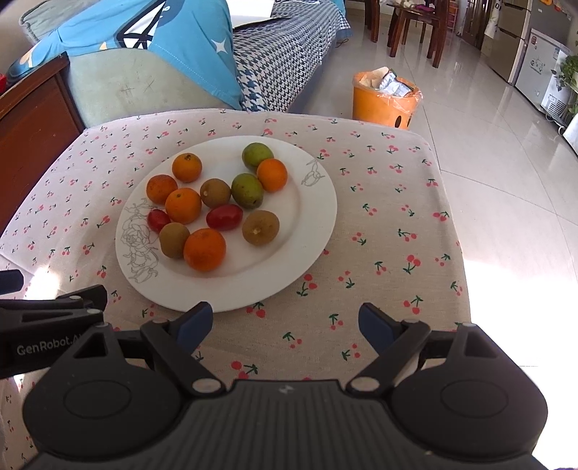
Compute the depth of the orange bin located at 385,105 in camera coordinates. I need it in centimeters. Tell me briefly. Looks like 58.8 cm.
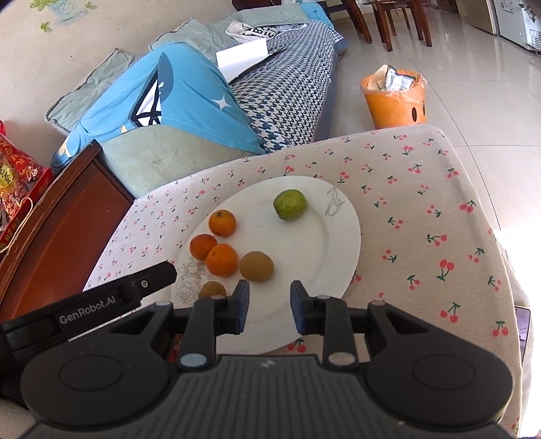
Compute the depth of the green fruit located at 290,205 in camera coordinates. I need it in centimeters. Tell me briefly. Looks like 24.1 cm.
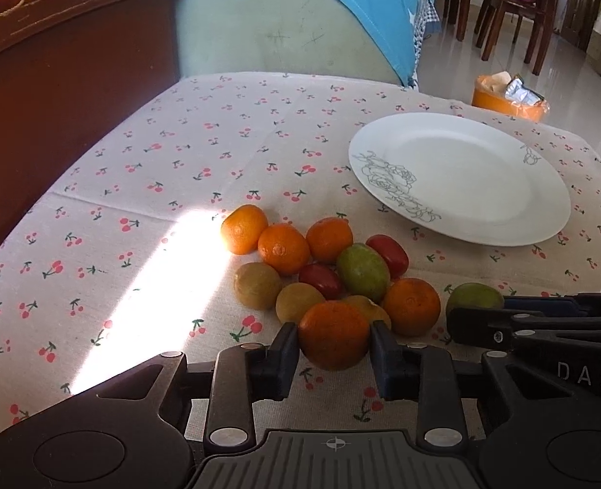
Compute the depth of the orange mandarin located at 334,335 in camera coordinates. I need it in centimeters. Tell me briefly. Looks like 13.9 cm.
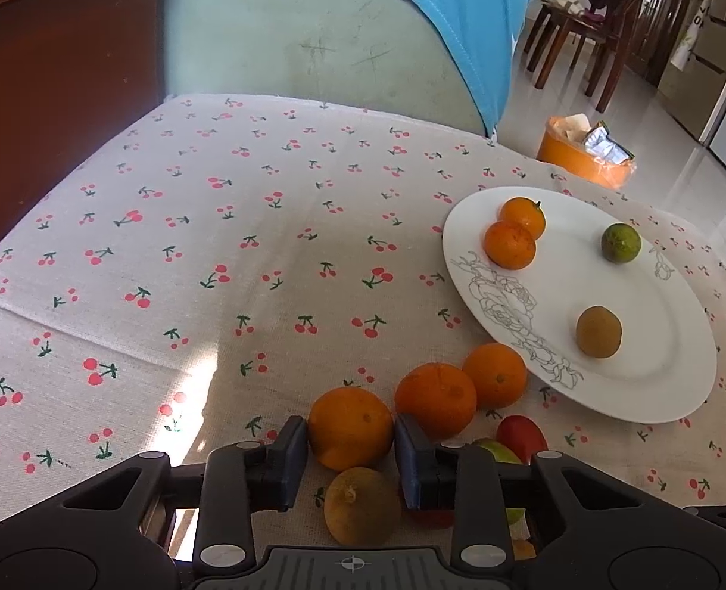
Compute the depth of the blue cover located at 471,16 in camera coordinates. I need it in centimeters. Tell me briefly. Looks like 30.6 cm.
